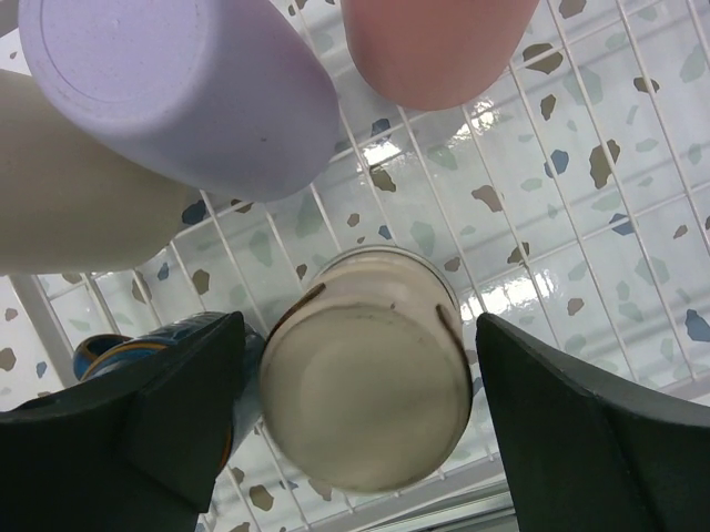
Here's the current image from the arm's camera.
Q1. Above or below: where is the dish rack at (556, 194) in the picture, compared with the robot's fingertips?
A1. above

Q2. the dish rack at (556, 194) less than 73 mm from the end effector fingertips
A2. no

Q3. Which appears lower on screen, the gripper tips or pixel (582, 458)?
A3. pixel (582, 458)

